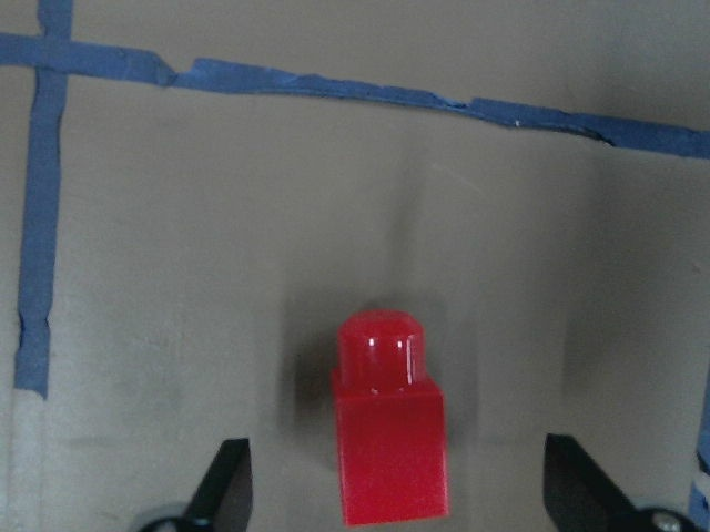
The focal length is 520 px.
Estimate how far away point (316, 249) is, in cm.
17.1
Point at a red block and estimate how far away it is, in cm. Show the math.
Location: (388, 399)
Opposite edges: (337, 420), (443, 411)
Size in the image = sqrt((443 - 337)**2 + (420 - 411)**2) = 106 px
Real size ~ 3.0 cm
Distance from the camera = focal length * real size / size in the image = 520 * 3.0 / 106 = 14.7 cm
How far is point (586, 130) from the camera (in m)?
0.18
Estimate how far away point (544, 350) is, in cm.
18.3
